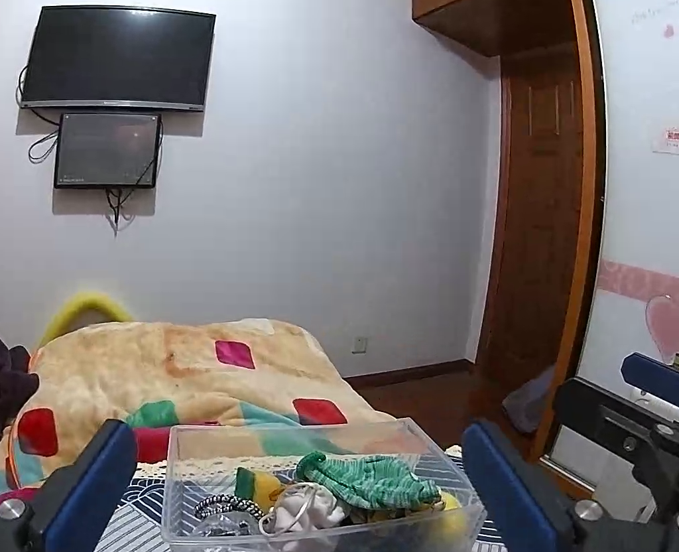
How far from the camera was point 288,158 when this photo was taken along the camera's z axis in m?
1.722

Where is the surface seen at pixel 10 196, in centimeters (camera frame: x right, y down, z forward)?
(-121.6, -33.5, 114.6)

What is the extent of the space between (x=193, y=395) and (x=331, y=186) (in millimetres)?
1358

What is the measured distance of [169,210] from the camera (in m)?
1.498

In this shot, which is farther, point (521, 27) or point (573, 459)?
point (521, 27)

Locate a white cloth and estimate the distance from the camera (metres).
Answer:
[308,511], 0.249 metres

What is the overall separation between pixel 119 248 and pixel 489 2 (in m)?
2.028

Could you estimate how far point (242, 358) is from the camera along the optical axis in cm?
86.8

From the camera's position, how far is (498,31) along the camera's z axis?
73.87 inches

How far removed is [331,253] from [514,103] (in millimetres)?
1504

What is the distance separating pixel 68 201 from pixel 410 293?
1.729 meters

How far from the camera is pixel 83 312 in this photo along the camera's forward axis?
1347mm

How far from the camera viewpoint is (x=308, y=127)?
1.743 m

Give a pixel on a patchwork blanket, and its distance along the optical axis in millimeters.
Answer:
(195, 372), 749 millimeters

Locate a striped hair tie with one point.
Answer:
(228, 506)

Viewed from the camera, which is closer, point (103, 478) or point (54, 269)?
point (103, 478)

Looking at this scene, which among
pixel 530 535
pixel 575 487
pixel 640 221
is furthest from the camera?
pixel 575 487

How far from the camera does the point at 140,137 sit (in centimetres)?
132.2

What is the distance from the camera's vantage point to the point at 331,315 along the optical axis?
6.485 ft

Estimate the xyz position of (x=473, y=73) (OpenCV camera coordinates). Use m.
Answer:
(0.848, -1.264, 2.226)

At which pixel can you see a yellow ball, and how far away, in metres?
[453,515], 0.274 metres
